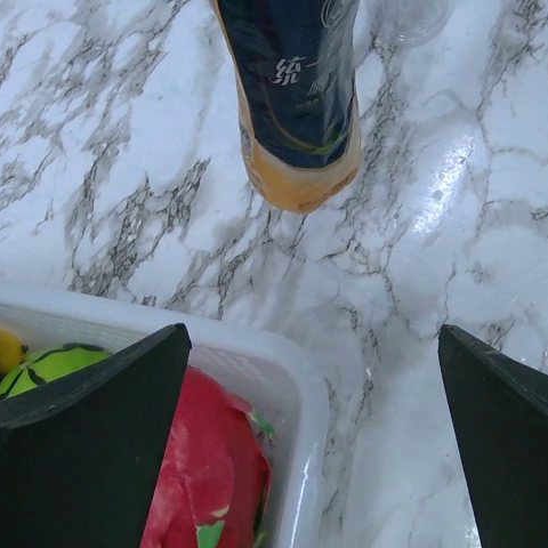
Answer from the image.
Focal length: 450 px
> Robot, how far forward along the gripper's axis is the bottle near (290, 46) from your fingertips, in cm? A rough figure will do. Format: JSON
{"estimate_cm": 7}
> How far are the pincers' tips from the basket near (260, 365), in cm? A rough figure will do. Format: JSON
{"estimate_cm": 9}
